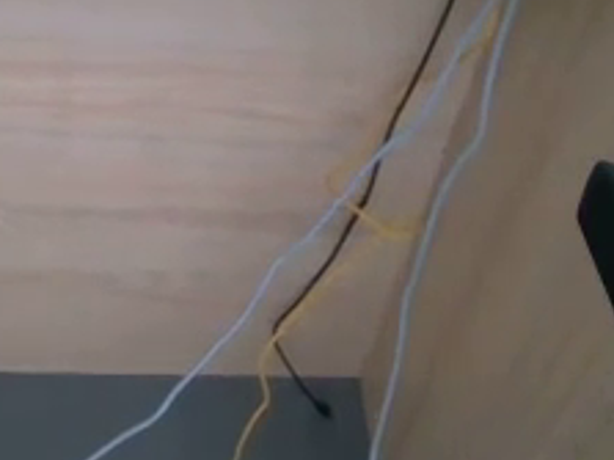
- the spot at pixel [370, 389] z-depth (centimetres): 126
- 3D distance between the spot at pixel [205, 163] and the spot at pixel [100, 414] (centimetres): 42
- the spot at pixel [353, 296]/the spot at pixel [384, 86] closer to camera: spot at pixel [384, 86]
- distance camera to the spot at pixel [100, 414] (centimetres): 121
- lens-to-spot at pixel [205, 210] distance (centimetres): 105
